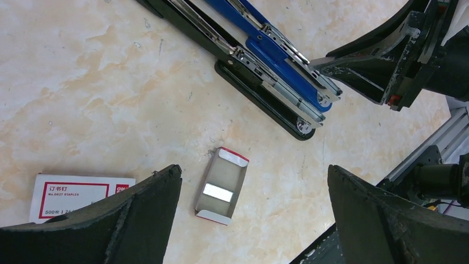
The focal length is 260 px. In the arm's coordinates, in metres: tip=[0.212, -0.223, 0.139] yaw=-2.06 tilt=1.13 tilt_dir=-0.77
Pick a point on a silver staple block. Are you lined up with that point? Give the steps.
Silver staple block: at (218, 192)
Going straight down, the gripper lands at: (190, 177)
Gap right in the picture: about 0.030 m
Gap up in the picture: about -0.016 m
Picture right, in the arm's axes = (cos(yaw), sin(yaw)) = (cos(-2.06), sin(-2.06)) = (-0.470, -0.883)
Picture up, in the arm's axes = (-sin(yaw), cos(yaw)) = (0.883, -0.470)
Move = gap right * picture right + gap up * picture up = 0.030 * (-0.470, -0.883) + (-0.016) * (0.883, -0.470) = (-0.028, -0.019) m
Target = tip + move = (0.212, -0.223) + (-0.028, -0.019) = (0.184, -0.242) m
Length of the move = sqrt((-0.028)^2 + (-0.019)^2) = 0.034 m
Lined up (within 0.02 m)? 0.034 >= 0.02, so no
